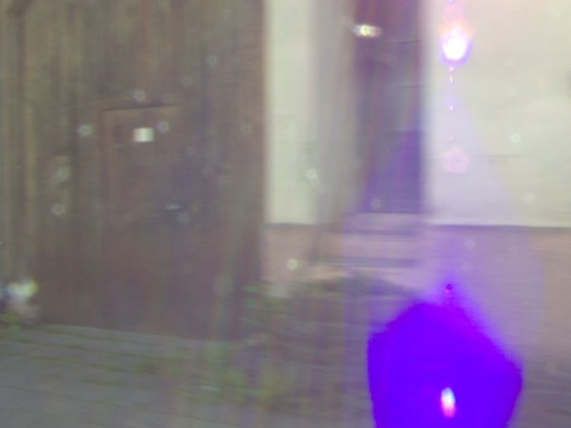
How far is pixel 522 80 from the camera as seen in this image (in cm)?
521

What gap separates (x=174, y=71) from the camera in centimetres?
730

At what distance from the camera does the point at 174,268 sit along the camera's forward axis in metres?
7.40

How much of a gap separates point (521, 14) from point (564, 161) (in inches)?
37.5

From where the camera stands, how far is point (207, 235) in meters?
7.13

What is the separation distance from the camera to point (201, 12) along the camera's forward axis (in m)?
7.07

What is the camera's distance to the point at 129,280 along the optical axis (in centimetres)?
776

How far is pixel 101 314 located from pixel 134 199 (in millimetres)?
1061

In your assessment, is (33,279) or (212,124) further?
(33,279)

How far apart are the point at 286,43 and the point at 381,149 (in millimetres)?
1090

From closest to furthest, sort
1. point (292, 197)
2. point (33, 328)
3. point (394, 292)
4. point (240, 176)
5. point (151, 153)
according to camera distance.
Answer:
point (394, 292) < point (292, 197) < point (240, 176) < point (151, 153) < point (33, 328)

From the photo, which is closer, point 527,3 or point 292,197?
point 527,3

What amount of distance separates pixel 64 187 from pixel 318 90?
2938mm

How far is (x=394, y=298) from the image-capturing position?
5.66 meters

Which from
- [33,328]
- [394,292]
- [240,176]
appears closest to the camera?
[394,292]

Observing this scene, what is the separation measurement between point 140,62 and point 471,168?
11.1 ft

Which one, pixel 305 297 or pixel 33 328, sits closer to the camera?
pixel 305 297

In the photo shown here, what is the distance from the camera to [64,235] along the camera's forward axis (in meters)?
8.15

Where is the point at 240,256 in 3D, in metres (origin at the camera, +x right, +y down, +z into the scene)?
(-0.34, 0.32, 6.95)

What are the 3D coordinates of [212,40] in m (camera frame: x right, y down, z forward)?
(-0.58, -1.37, 7.05)

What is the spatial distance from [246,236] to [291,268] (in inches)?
30.3

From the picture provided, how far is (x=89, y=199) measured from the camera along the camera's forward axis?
7992 millimetres

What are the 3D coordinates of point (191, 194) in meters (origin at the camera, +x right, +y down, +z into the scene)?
(-0.75, -0.16, 7.25)
